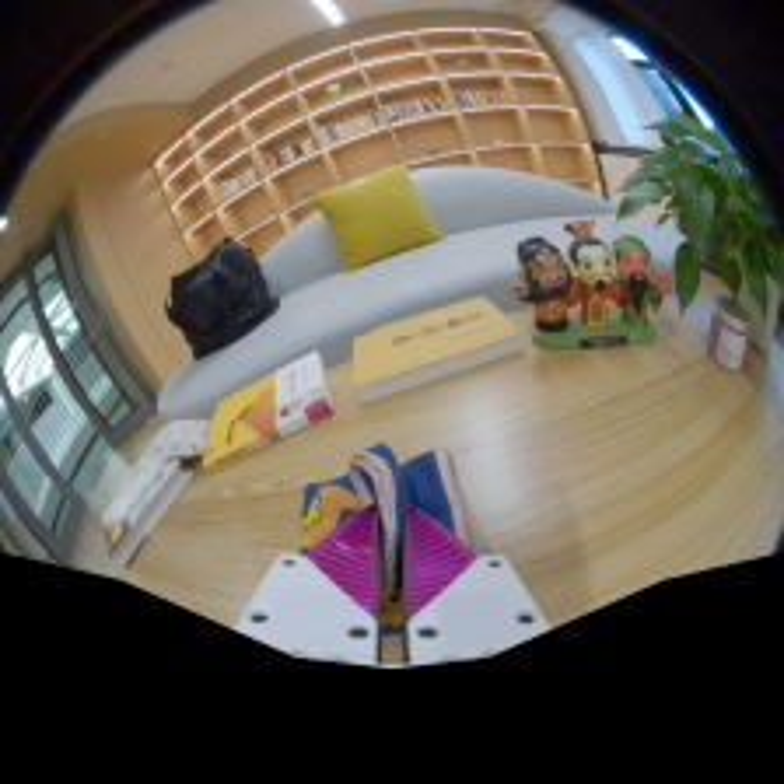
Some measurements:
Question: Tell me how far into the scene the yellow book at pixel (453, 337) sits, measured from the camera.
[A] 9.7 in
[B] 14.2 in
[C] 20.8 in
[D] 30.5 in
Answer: B

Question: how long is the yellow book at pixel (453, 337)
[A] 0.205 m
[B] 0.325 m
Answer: A

